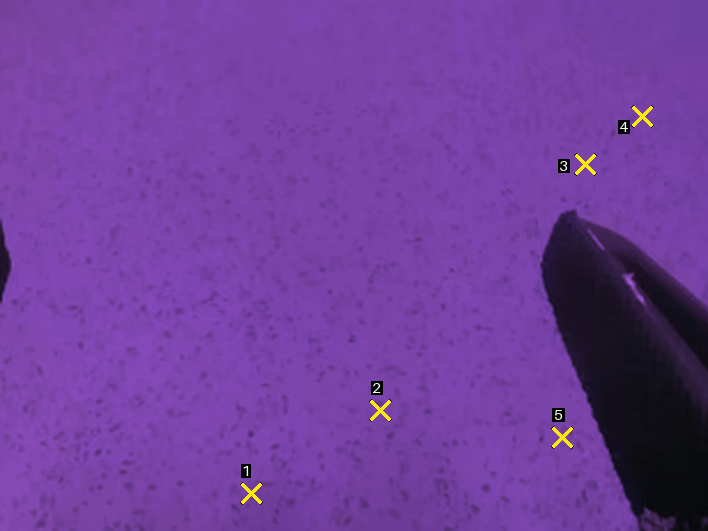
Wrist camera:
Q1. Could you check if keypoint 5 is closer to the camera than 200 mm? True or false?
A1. false

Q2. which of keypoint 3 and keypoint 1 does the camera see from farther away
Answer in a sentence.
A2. Between keypoint 1 and keypoint 3, the one that lies farther from the camera is keypoint 3.

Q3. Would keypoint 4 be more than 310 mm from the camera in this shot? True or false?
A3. true

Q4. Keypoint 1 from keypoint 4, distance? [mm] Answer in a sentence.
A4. As the crow flies, keypoint 1 to keypoint 4 is 346 mm.

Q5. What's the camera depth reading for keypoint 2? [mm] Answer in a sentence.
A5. The z-distance from the camera to keypoint 2 is 304 mm.

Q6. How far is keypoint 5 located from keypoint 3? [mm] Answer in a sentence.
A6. distance from keypoint 5 to keypoint 3 is roughly 187 mm

